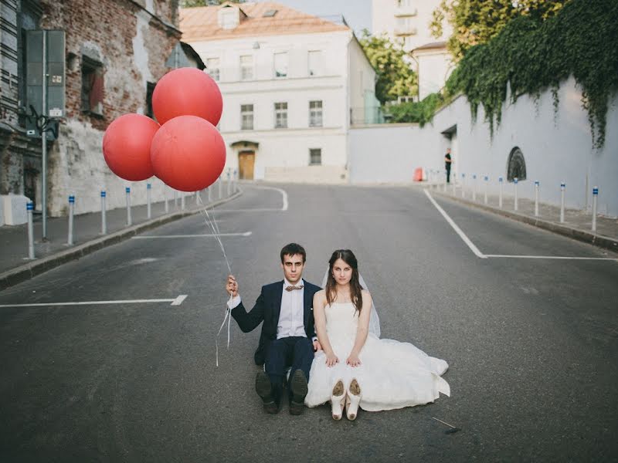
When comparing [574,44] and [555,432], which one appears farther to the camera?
[574,44]

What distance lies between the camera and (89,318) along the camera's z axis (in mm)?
6399

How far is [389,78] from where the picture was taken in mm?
56443

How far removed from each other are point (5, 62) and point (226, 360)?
1182cm

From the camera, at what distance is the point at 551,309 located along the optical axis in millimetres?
6512

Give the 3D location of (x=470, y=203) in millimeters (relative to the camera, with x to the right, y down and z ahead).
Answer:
(5681, -996, 19975)

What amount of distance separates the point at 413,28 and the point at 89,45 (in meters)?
55.8

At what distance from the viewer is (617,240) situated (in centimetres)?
1066

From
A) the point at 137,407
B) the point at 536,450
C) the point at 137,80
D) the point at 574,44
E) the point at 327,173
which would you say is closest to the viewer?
the point at 536,450

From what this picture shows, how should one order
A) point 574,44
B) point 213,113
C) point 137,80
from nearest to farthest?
point 213,113 < point 574,44 < point 137,80

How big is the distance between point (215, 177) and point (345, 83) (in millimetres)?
39563

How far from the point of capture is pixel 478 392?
4.22 metres

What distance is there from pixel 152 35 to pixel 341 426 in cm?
2107

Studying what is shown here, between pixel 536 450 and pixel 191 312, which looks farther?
pixel 191 312

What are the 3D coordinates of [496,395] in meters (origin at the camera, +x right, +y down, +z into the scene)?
(1.37, 1.20, 4.16)

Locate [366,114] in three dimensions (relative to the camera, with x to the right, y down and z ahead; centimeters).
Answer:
(459, -935, 4502)

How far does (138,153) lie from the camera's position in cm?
539

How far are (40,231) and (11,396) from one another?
9644mm

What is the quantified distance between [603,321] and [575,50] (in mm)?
13073

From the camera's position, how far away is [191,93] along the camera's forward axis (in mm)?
5254

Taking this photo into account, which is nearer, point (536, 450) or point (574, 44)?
point (536, 450)

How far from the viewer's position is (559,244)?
11459 mm

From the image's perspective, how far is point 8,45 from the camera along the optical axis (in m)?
13.5
